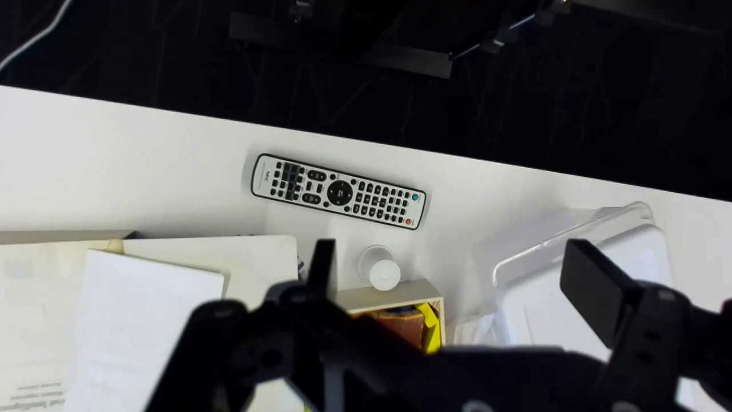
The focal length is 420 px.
Input: The point at (112, 52) is it farther from camera than the point at (207, 219)? Reply YES or NO.
Output: YES.
Input: Give an estimate of the distance between the point at (711, 68) and the point at (112, 52). (in m)
Output: 1.96
Input: Estimate depth: the point at (272, 102). (in m)
Output: 1.18
Input: What depth does the camera see the point at (711, 68) at? (in m)
Output: 1.54
Input: Looking at this photo, what's the depth of the point at (556, 38)? (in m)
Output: 1.39
Input: Tell me the distance between the camera and the point at (496, 102). (in m)
Output: 1.37
Input: Depth of the point at (709, 76) from the viewer? (in m)
Output: 1.54
